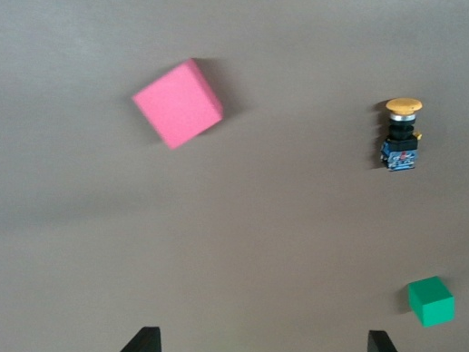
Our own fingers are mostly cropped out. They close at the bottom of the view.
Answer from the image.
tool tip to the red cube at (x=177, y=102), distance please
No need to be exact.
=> 25 cm
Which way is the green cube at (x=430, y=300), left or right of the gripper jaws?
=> Right
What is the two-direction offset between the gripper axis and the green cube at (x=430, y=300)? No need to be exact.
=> Right by 22 cm; down by 9 cm
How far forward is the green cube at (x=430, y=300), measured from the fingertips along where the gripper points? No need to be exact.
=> 35 cm
